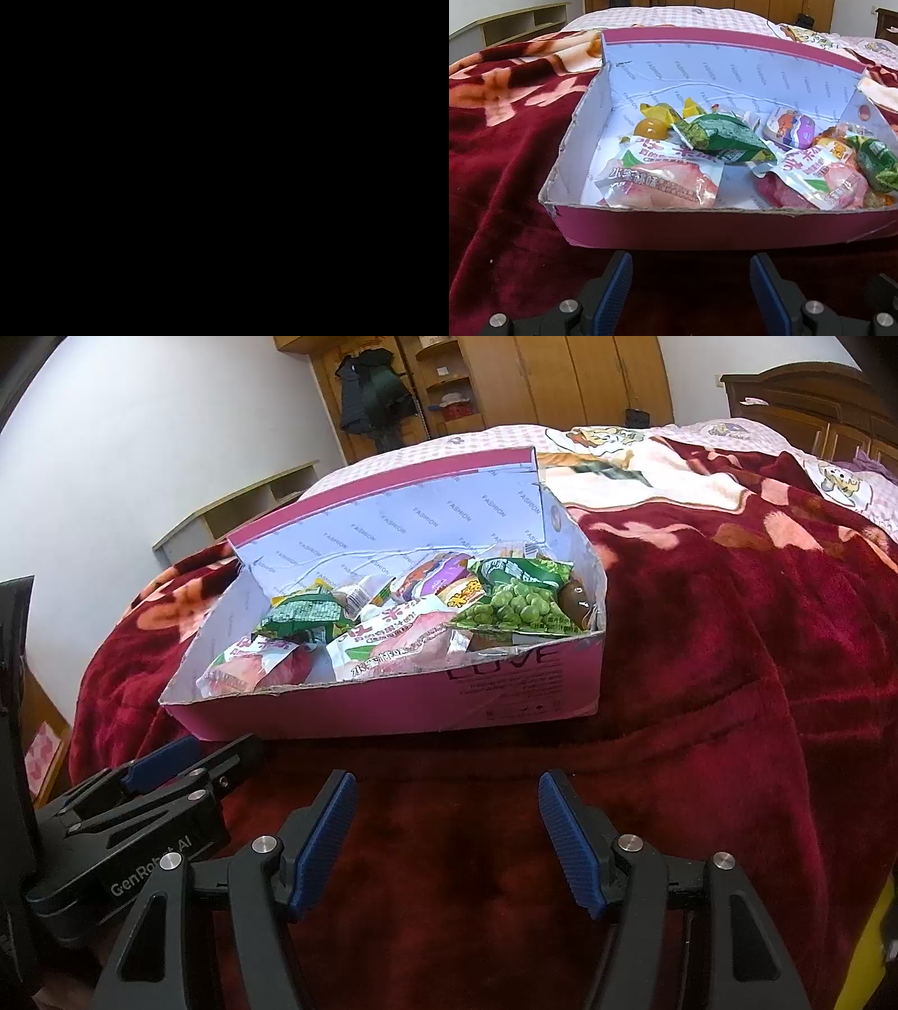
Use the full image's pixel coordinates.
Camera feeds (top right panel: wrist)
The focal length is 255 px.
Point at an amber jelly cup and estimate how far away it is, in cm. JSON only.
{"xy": [651, 127], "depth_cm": 19.5}
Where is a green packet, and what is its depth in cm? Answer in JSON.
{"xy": [725, 138], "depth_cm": 16.1}
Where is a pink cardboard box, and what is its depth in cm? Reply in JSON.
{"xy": [700, 230], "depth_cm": 13.1}
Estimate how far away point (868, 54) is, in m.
0.756
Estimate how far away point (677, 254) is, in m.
0.162
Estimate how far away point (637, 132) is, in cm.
19.9
